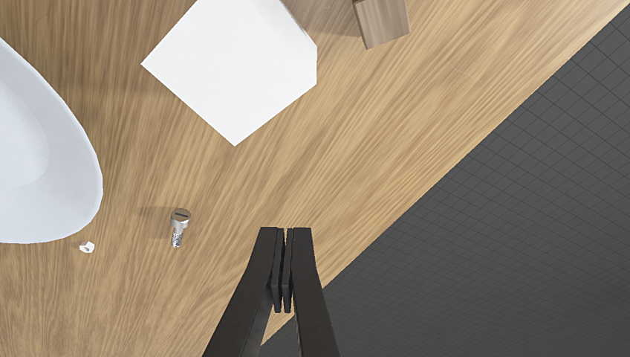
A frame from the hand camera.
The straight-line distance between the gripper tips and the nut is 25.4 centimetres.
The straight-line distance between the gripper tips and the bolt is 15.8 centimetres.
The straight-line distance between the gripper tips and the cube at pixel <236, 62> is 7.5 centimetres.
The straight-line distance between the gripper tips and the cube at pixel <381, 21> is 10.8 centimetres.
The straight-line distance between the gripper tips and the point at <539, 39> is 17.2 centimetres.
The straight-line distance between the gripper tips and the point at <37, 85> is 16.4 centimetres.
